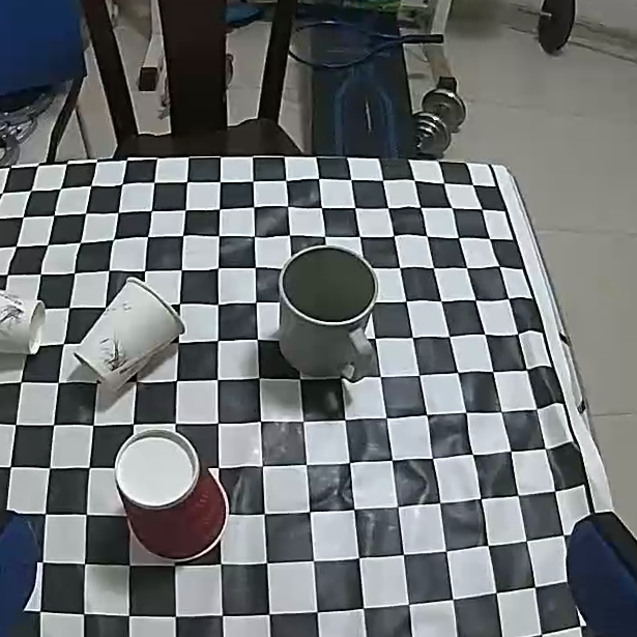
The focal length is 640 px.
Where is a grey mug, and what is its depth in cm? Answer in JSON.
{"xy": [330, 287], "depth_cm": 60.2}
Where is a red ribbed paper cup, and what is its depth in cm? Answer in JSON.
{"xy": [175, 501], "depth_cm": 43.8}
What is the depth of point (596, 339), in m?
1.61
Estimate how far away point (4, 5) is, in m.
1.15
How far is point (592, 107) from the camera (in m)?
2.23
